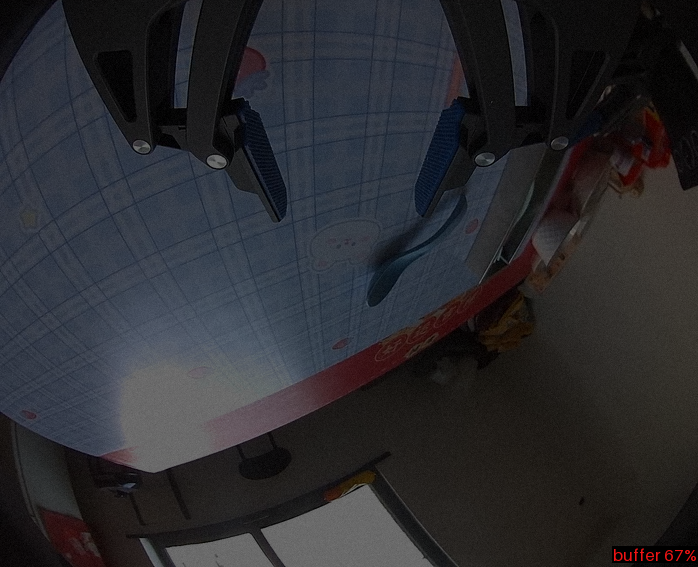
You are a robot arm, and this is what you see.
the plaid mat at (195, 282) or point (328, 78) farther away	The plaid mat at (195, 282)
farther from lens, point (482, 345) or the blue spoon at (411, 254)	Point (482, 345)
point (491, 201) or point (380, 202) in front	Point (380, 202)
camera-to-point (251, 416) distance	36.8 cm
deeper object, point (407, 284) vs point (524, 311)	Point (524, 311)
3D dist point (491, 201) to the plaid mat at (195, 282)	32.5 cm
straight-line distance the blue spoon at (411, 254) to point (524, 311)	99.7 cm
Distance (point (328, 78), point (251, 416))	44.1 cm
